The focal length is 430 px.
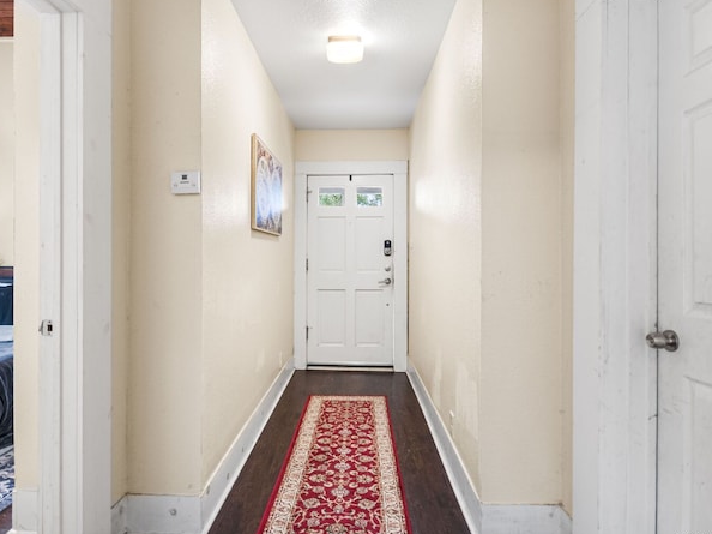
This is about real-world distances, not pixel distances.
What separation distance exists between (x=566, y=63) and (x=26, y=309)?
2.25 m

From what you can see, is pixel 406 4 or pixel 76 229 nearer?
pixel 76 229

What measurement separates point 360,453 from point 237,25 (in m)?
2.40

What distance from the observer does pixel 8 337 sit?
2671 millimetres

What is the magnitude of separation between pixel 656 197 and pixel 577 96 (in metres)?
0.44

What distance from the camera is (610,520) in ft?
4.46

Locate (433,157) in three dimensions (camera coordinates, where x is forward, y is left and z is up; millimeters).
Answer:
(2867, -515, 730)

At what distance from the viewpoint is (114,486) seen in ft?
5.32

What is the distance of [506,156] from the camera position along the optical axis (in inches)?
65.6

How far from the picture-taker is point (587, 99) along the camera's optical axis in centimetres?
143

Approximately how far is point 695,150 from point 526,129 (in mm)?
586

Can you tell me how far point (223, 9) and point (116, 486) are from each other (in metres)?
2.10

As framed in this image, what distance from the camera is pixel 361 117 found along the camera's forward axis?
3856 millimetres

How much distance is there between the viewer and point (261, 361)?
287 cm

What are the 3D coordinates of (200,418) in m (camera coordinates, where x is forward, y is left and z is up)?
(1.70, 0.62, -0.60)

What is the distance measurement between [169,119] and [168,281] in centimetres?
65

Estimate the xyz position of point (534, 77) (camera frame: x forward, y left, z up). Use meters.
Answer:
(1.66, -0.69, 0.73)

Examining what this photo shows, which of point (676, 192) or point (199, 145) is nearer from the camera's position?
point (676, 192)

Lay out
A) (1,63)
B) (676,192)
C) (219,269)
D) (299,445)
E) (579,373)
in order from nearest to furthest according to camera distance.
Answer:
(676,192) < (579,373) < (219,269) < (299,445) < (1,63)

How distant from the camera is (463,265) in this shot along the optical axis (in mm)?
2004

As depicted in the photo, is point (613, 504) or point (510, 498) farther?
point (510, 498)

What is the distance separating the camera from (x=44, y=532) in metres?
1.42

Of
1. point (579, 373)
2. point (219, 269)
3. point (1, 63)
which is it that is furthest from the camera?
point (1, 63)
